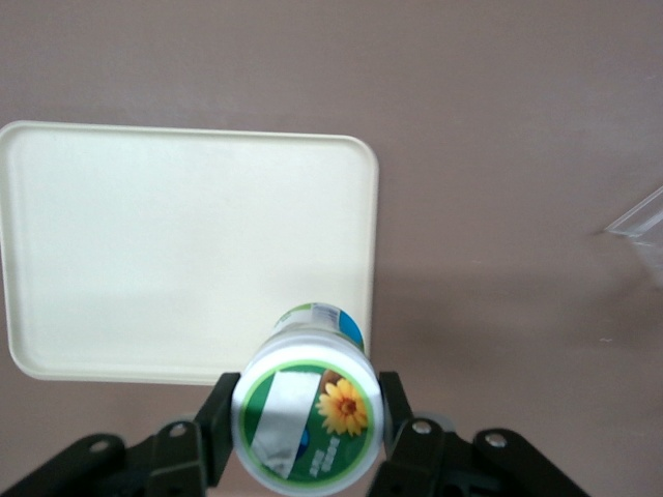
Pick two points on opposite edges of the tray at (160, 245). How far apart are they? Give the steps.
Actual size ≈ 27.5 cm
Edge pixels: (178, 382), (190, 130)
Size in the image = √((190 − 178)² + (382 − 130)²) = 252 px
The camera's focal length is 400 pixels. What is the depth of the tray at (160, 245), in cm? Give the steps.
Distance from the camera = focal length × actual size / size in the image = 400 × 27.5 / 252 = 43.7 cm
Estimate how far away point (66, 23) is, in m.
0.390
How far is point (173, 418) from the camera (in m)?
0.453
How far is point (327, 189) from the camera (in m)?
0.415
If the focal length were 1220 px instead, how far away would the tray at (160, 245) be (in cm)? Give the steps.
Distance from the camera = focal length × actual size / size in the image = 1220 × 27.5 / 252 = 133.1 cm
